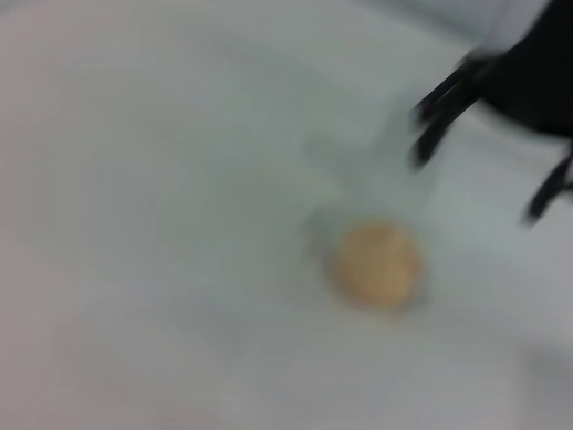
**Please report the distance between the lens and the spot at pixel (153, 371).**
36.1 centimetres.

**More than 70 centimetres between the camera and the spot at pixel (136, 381)? True or false?**
False.

**Give me the range from the camera to the pastry at (375, 263).**
43.9 centimetres.

**If I drew a straight line from the spot at pixel (537, 56) to the pastry at (375, 263), how long would it be?**
15.7 centimetres.

**distance the spot at pixel (153, 371) and the spot at pixel (95, 208)**
13.2 centimetres.

**Estimate how far from the lens the spot at pixel (537, 56) is.**
37.5 centimetres.

